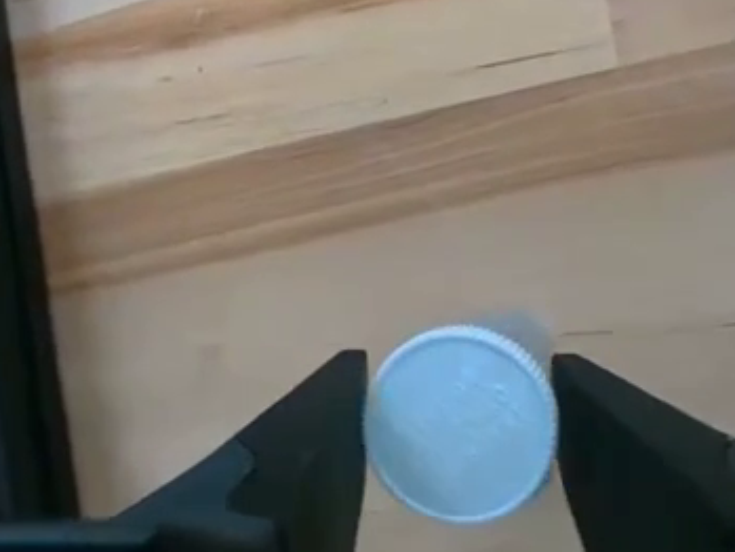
How far back from the lens is the spot at <211, 498>, in meters? Number only.
Answer: 0.062
the depth at the small white-capped bottle at <458, 422>, in meters? Number only.
Answer: 0.095
I'd like to know which is nearer the camera: the spot at <7, 336> or the spot at <338, 369>.
Answer: spot at <338, 369>
the depth at the spot at <689, 489>, in meters? Number only.
Answer: 0.063
Who's farther from the camera here, the spot at <487, 138> or the spot at <327, 409>?
Answer: spot at <487, 138>
What depth does the camera see the spot at <498, 515> at, in meters? Number only.
Answer: 0.094
